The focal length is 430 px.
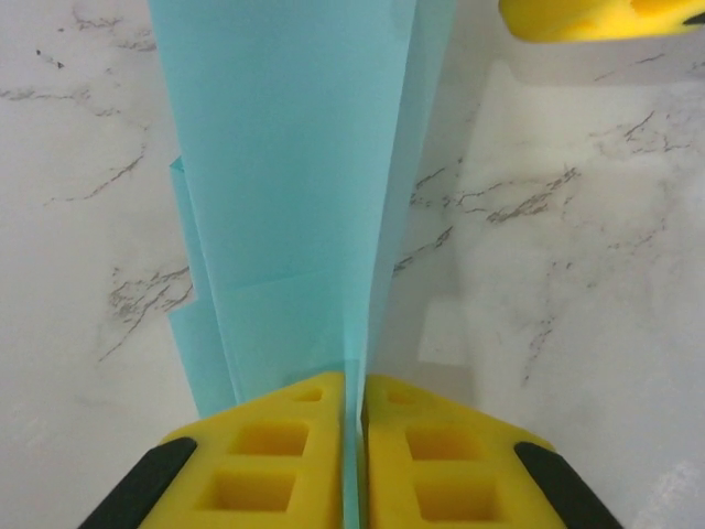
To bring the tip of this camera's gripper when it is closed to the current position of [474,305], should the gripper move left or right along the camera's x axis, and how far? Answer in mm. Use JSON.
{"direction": "right", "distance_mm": 28}

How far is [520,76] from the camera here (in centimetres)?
13.0

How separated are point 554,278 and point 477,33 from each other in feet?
0.275

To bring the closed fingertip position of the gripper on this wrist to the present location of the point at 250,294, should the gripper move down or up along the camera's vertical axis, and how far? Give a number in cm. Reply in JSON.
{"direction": "up", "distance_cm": 2.2}

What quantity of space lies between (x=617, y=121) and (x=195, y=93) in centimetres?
12.3

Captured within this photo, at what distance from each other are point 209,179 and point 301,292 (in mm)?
41

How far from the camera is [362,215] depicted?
0.111 metres

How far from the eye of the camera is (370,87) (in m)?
0.127

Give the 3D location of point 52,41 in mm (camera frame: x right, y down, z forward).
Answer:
(-98, -72, 140)

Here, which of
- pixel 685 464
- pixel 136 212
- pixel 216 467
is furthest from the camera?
pixel 136 212

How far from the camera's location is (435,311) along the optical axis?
4.04 inches

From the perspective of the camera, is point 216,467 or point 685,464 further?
point 685,464

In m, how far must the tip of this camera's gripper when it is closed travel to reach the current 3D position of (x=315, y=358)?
0.012

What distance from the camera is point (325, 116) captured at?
0.402 ft

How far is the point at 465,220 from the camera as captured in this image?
0.111 m

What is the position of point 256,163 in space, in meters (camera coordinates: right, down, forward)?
(-0.026, -0.027, 0.117)

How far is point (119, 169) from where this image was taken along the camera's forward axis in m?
0.120

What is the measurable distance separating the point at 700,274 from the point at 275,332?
0.104 metres

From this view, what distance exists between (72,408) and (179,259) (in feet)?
0.134

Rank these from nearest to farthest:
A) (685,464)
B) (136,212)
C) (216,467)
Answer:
(216,467), (685,464), (136,212)

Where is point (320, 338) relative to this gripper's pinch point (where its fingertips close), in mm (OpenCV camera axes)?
(-8, -12, 4)

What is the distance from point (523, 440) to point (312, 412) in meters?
0.033

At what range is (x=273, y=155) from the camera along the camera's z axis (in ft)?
0.386

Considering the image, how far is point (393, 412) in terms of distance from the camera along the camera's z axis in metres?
0.072

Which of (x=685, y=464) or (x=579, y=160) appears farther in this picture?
(x=579, y=160)

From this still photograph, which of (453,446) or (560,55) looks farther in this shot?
(560,55)

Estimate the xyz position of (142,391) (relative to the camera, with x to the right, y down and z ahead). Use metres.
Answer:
(-0.047, 0.029, 0.097)
